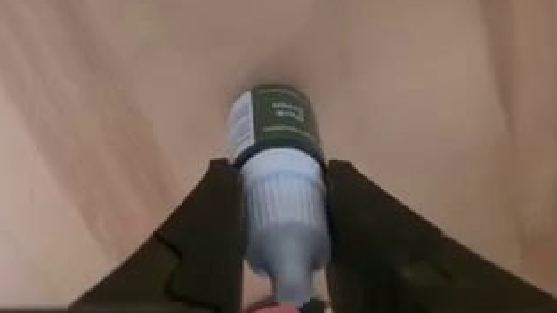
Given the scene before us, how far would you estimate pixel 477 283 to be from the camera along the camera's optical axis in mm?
65

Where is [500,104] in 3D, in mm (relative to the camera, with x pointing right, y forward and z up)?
(51, 136, 12)

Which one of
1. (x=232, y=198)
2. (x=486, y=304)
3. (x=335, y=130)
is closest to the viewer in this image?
(x=486, y=304)

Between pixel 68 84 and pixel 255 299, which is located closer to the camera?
pixel 68 84

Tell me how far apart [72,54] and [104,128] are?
2.0cm

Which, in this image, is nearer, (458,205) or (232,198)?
(232,198)

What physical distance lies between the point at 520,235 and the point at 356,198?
92mm

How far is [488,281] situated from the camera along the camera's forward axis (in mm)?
66

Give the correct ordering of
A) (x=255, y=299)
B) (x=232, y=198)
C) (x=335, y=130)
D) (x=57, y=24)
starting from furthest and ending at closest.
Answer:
(x=255, y=299) → (x=335, y=130) → (x=57, y=24) → (x=232, y=198)

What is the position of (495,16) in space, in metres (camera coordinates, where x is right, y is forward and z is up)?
(0.046, 0.122, 0.030)

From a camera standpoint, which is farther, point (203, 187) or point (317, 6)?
point (317, 6)

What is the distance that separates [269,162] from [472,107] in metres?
0.059

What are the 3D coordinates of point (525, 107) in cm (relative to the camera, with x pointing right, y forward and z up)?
(5.7, 13.7, 1.2)

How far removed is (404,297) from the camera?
6.9cm

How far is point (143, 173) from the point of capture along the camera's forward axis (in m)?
0.137

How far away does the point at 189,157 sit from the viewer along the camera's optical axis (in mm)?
136

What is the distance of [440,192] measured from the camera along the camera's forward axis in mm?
151

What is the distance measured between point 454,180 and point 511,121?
0.020 meters

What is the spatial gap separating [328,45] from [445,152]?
0.139ft

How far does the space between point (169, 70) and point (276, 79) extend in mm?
23

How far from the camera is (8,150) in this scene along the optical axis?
0.130 meters

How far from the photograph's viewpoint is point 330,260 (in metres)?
0.097

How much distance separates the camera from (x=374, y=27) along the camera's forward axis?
4.75 inches
